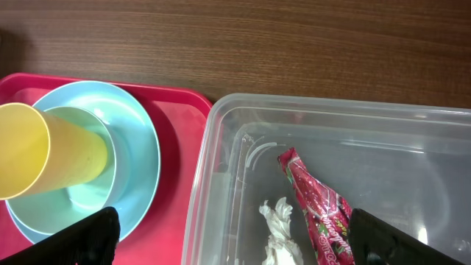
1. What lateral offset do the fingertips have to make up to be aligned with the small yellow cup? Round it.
left: 5 inches
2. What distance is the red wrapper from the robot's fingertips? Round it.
6 inches
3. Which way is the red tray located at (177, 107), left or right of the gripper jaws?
left
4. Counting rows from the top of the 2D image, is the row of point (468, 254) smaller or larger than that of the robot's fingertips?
larger
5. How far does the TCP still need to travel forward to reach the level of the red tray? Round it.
7 inches
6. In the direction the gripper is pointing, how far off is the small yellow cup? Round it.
3 inches
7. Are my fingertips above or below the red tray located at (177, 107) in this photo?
below
